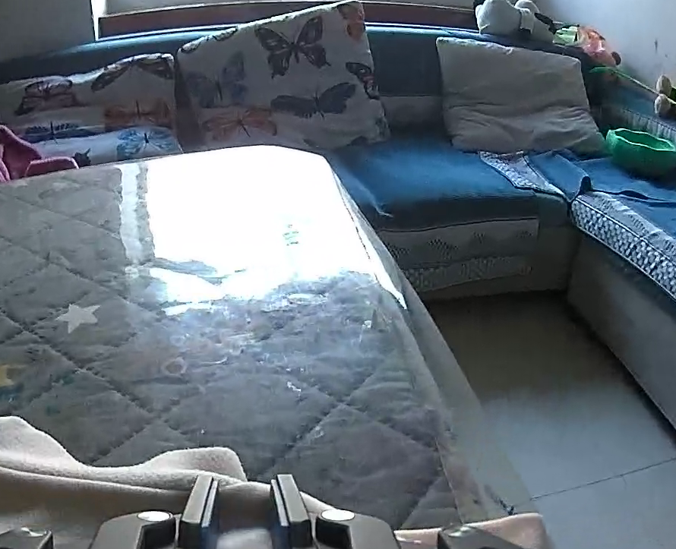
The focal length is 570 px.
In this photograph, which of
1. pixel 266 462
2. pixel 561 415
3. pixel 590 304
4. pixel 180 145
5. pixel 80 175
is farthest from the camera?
pixel 180 145

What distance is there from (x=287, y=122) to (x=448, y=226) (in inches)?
24.60

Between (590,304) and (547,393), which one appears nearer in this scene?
(547,393)

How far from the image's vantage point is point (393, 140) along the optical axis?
1821 mm

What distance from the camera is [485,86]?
1847 millimetres

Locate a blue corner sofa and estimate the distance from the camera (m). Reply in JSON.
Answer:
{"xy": [469, 179], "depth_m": 1.513}

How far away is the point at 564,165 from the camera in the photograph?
1632mm

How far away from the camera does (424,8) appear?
7.408 ft

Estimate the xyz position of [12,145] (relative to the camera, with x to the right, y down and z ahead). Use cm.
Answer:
(-89.3, -39.7, 138.1)

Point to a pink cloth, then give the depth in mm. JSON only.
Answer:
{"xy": [5, 156], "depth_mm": 1353}

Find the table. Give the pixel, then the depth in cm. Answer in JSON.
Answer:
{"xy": [89, 285], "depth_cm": 30.8}

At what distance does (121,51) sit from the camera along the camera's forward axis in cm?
165.6

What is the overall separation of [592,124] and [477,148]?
0.472 m

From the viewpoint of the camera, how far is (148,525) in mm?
85

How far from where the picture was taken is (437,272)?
1.458 m

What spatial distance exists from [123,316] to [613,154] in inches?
70.01

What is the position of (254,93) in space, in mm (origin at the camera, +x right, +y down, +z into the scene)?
(-240, -567, 1688)

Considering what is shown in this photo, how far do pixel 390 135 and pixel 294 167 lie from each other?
4.688ft

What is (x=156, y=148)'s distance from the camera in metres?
1.529

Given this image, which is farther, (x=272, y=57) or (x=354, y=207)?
(x=272, y=57)
